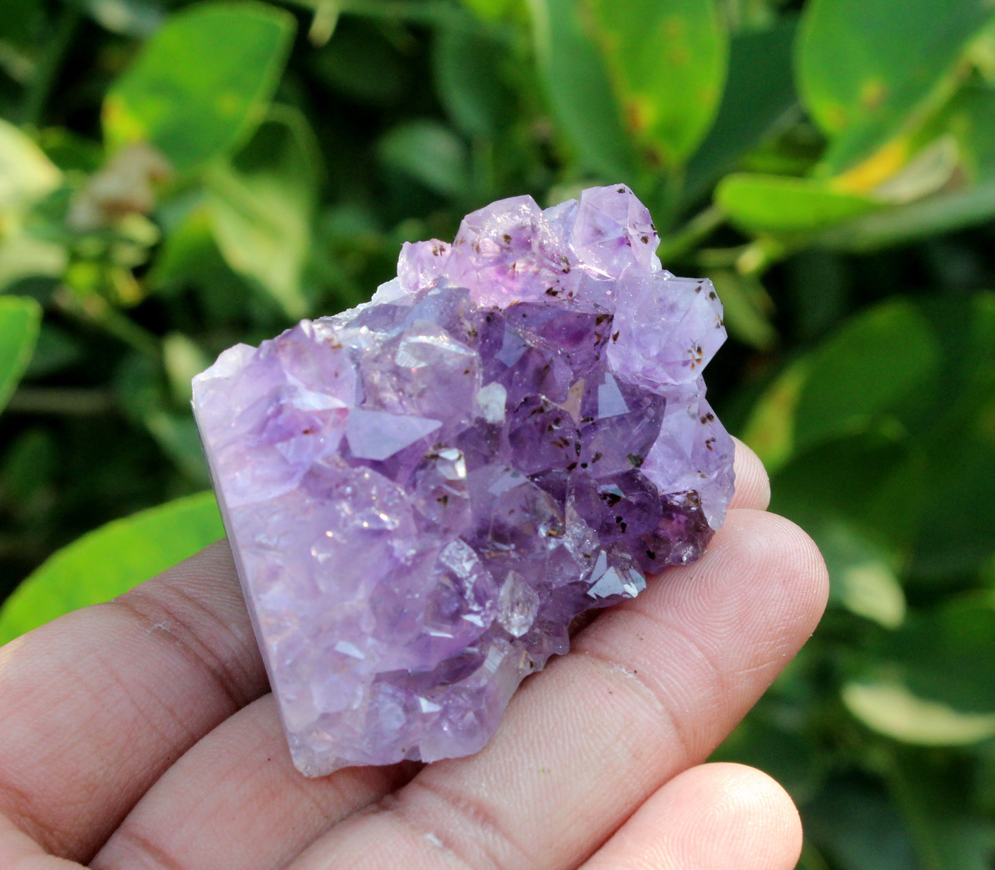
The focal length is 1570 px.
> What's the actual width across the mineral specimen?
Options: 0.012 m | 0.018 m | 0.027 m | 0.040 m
0.040 m
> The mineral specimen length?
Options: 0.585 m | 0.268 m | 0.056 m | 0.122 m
0.056 m
